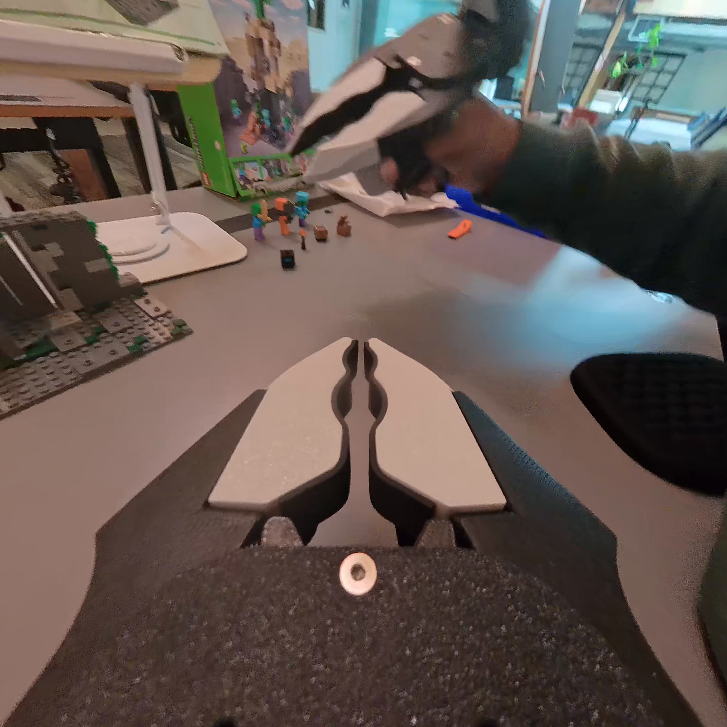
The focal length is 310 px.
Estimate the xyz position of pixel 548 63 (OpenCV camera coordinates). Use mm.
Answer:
(497, -809, 821)

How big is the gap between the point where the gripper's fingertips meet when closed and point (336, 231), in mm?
375

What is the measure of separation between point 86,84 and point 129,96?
0.245 metres

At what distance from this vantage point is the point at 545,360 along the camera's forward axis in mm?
298

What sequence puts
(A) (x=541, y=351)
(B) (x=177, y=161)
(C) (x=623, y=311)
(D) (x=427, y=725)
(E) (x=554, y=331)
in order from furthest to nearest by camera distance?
1. (B) (x=177, y=161)
2. (C) (x=623, y=311)
3. (E) (x=554, y=331)
4. (A) (x=541, y=351)
5. (D) (x=427, y=725)

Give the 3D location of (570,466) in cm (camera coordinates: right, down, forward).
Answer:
(14.5, 7.2, 21.4)

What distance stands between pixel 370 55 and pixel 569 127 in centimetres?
17.2

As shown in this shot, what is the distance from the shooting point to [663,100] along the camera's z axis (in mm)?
4352

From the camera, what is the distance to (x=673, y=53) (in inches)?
163.50

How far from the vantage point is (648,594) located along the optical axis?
0.163 meters

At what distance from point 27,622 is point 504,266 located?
53.1cm

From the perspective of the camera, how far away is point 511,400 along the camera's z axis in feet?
0.832

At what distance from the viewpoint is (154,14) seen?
27.3 centimetres

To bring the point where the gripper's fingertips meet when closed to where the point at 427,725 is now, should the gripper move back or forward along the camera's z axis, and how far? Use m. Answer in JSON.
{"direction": "back", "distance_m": 0.108}

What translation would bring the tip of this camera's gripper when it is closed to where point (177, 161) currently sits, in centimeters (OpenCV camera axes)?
(-181.5, -197.0, 283.9)

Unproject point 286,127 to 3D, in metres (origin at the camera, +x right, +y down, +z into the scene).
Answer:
(-0.131, -0.401, 0.518)

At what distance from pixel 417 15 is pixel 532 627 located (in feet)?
23.843

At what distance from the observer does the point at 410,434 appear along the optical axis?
80mm

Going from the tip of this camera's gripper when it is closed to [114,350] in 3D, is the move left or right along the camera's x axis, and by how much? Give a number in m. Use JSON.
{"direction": "left", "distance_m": 0.187}

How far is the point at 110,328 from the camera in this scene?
249mm

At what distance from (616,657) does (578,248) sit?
34.0 centimetres

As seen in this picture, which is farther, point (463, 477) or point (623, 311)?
point (623, 311)

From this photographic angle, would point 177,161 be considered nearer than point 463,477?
No

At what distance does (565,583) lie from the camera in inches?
2.04

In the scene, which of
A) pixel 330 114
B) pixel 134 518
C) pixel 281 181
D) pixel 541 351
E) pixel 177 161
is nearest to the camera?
pixel 134 518

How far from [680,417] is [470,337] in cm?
16.9

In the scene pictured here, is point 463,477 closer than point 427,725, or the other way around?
point 427,725
